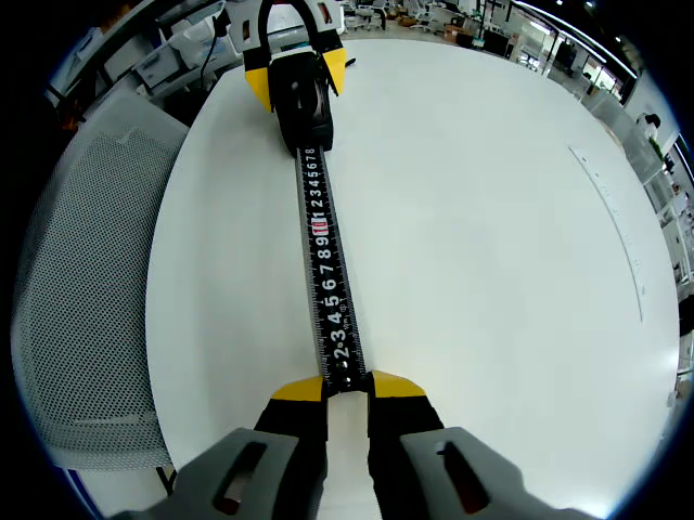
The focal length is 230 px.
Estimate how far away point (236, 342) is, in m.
0.14
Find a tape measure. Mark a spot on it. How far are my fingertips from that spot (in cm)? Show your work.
Where the fingertips would meet: pixel (356, 373), depth: about 12.5 cm
Tape measure: pixel (336, 333), depth: about 12.2 cm
Ahead = object depth - fingertip depth = 12.2 - 12.5 = -0.3 cm
Right of the fingertips: about -1.1 cm
Down from the fingertips: about -2.6 cm
Total distance = sqrt(ahead^2 + right^2 + down^2) = sqrt((-0.3)^2 + (-1.1)^2 + (-2.6)^2) = 2.8 cm
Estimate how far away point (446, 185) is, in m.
0.17
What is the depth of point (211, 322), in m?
0.14
